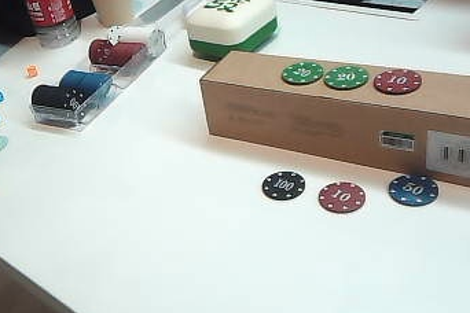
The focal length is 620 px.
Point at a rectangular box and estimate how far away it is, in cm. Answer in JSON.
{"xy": [465, 129], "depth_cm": 49.2}
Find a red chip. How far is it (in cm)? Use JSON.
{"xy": [340, 198], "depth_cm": 53.8}
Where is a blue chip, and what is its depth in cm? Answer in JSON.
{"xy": [410, 191], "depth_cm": 52.5}
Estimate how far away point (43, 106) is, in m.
0.741
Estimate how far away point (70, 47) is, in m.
0.935
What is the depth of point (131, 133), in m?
0.698
